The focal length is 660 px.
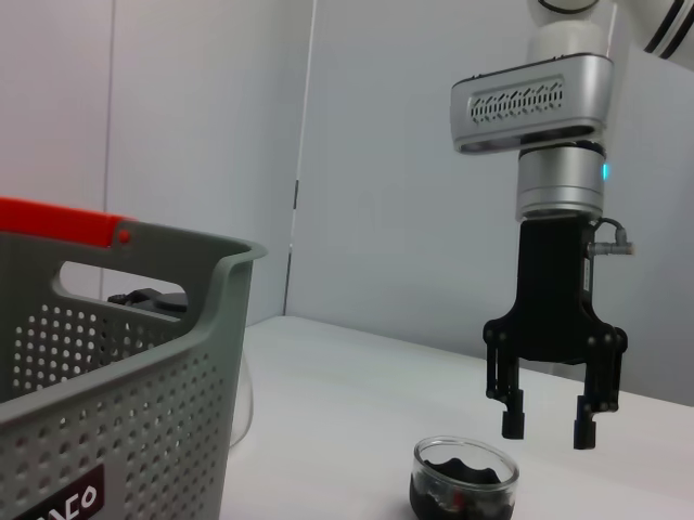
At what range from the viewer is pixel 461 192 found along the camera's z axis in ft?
2.982

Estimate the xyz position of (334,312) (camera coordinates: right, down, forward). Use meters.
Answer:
(-0.008, 0.073, 0.995)

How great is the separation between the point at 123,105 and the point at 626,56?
60.7cm

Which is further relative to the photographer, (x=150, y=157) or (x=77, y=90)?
(x=150, y=157)

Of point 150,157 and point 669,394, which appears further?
point 669,394

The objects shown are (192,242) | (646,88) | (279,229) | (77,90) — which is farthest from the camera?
(279,229)

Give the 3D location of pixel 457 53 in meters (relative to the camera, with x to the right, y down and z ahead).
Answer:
(0.156, -0.282, 0.885)

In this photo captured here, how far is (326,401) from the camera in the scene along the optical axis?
2.271 feet

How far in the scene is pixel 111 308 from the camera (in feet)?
1.540

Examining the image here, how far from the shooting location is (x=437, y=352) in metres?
0.911

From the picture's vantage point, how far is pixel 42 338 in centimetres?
48.5

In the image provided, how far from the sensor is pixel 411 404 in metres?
0.708

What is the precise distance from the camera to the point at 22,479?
244 millimetres

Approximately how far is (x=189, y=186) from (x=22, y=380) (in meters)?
0.315

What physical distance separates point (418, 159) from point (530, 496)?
1.668 feet

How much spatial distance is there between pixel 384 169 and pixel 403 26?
0.634ft

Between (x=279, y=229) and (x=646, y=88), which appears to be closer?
(x=646, y=88)

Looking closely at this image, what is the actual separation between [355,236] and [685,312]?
0.446 m

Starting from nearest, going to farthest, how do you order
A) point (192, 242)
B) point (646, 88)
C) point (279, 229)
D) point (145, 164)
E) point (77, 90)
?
point (192, 242), point (77, 90), point (145, 164), point (646, 88), point (279, 229)

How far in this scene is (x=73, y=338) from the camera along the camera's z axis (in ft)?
1.573

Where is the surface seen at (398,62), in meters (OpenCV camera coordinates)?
(0.080, -0.279, 0.911)

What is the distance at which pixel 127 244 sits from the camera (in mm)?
460

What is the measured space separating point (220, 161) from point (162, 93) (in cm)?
13.2
